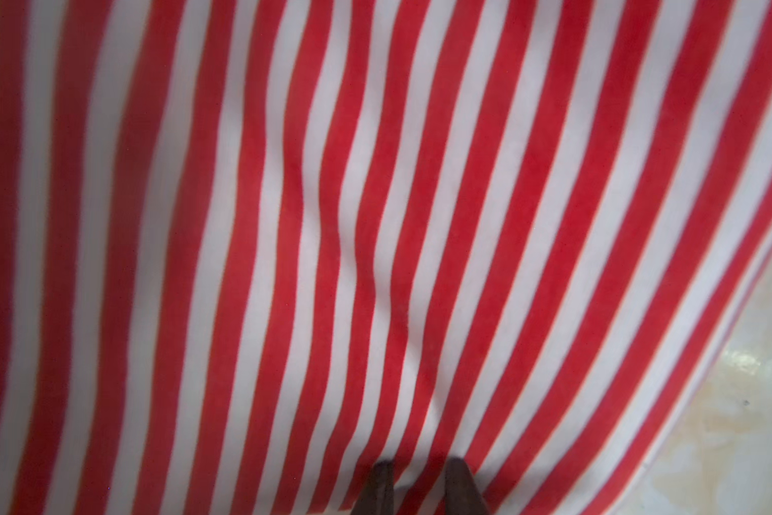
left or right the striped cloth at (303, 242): left
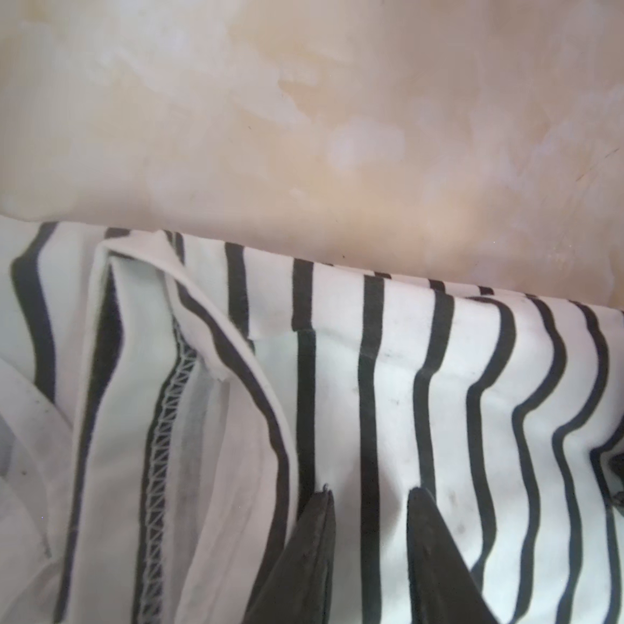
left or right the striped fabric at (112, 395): left
